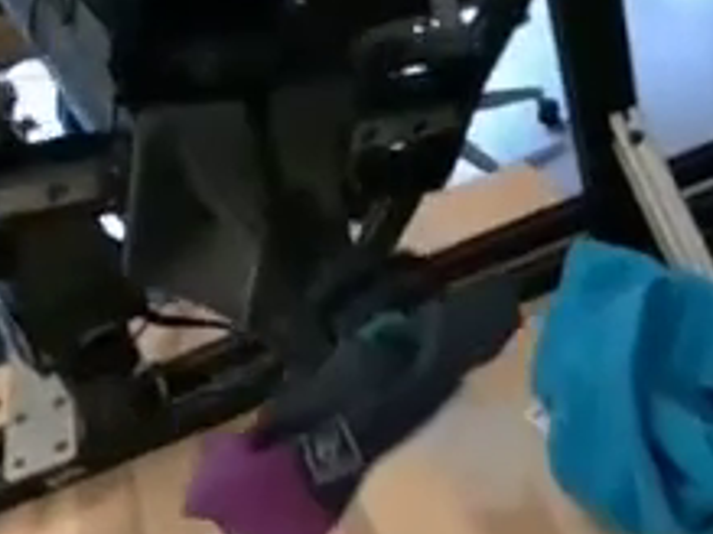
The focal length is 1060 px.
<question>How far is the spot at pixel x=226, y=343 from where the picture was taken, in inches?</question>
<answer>The spot at pixel x=226, y=343 lies at roughly 29in from the camera.</answer>
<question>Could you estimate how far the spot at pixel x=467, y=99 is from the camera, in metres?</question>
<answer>The spot at pixel x=467, y=99 is at a depth of 0.35m.</answer>
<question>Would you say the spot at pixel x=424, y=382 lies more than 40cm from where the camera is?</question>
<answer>Nope</answer>
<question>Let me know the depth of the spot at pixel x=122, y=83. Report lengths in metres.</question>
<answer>The z-distance from the camera to the spot at pixel x=122, y=83 is 0.29m.</answer>
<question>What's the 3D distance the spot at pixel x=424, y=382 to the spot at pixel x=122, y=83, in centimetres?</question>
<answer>The Euclidean distance from the spot at pixel x=424, y=382 to the spot at pixel x=122, y=83 measures 12cm.</answer>
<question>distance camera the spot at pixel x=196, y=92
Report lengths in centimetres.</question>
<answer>The spot at pixel x=196, y=92 sits 28cm from the camera.</answer>
